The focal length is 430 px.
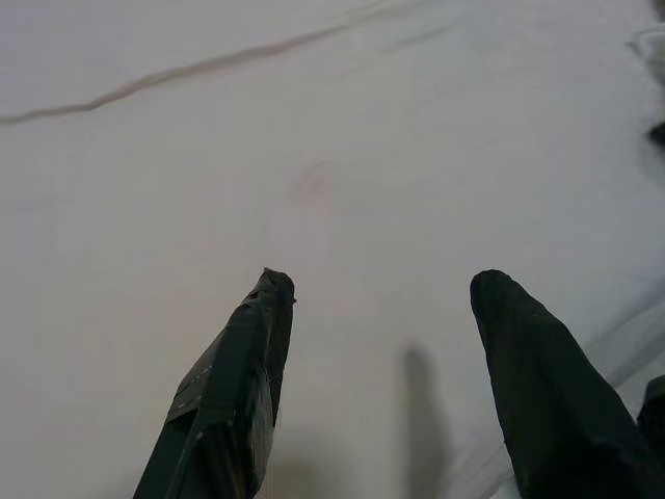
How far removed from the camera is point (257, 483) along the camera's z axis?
0.071m

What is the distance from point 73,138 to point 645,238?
284mm

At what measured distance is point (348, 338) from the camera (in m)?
0.154

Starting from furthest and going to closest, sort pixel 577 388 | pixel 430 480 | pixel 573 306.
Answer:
pixel 573 306
pixel 430 480
pixel 577 388

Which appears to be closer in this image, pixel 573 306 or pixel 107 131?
pixel 573 306

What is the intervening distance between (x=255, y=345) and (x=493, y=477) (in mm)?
111

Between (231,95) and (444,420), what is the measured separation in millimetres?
201

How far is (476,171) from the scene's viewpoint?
198 millimetres

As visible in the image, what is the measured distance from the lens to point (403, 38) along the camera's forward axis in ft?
0.859

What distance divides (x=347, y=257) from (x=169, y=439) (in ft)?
0.392

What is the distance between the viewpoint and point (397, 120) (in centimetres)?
22.1

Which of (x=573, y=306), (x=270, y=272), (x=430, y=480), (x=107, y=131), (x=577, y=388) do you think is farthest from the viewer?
(x=107, y=131)

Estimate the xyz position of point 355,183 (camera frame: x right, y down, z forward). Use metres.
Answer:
(0.009, -0.031, 0.198)

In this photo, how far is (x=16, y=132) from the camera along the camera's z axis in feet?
0.772

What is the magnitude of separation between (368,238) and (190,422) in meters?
0.125

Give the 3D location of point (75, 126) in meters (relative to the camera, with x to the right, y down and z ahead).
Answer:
(-0.146, -0.069, 0.235)

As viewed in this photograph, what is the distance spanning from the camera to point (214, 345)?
0.242ft

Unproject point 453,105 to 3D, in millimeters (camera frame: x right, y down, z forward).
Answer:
(62, -77, 225)

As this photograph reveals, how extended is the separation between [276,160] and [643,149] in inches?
6.95

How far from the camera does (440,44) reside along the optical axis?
0.840 ft

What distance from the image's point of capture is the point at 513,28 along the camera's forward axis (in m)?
0.260

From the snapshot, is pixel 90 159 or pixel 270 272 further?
pixel 90 159

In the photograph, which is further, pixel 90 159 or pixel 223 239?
pixel 90 159
